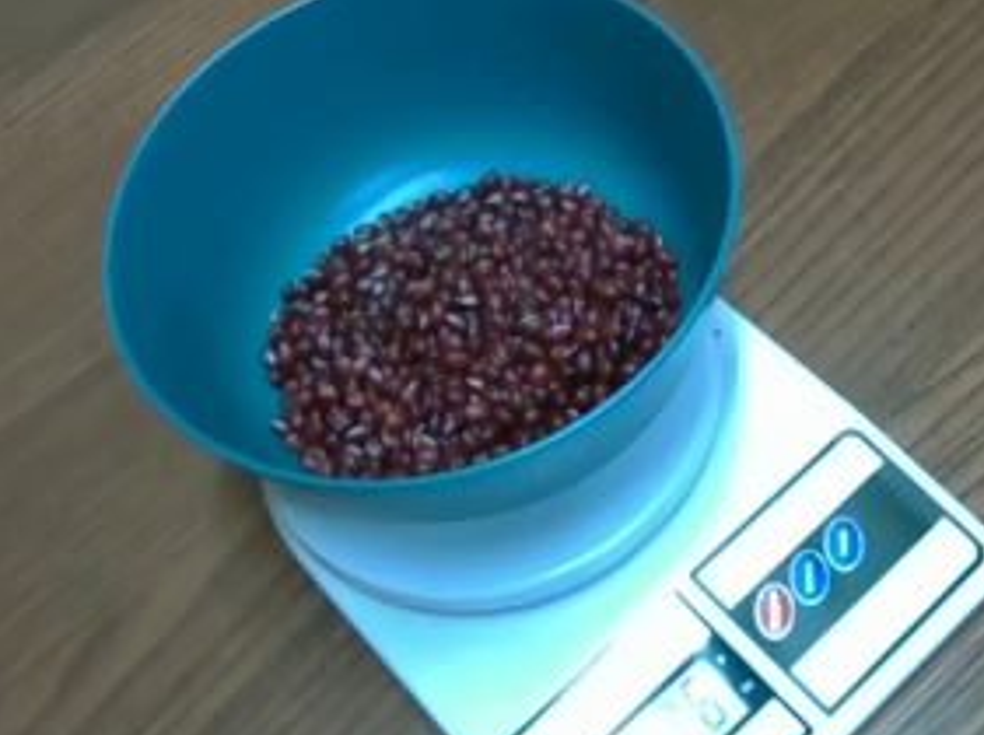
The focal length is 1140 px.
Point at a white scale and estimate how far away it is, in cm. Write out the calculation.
Position in the image: (649, 635)
Edge pixels: (442, 728), (801, 369)
Size in the image = sqrt((801 - 442)**2 + (728 - 369)**2) = 508 px
Real size ~ 15.0 cm
Depth = focal length * real size / size in the image = 1140 * 15.0 / 508 = 33.7 cm
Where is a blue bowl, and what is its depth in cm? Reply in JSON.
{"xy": [446, 71], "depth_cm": 35.4}
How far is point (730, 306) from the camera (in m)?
0.39
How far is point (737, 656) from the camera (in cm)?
31.8
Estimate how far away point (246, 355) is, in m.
0.34
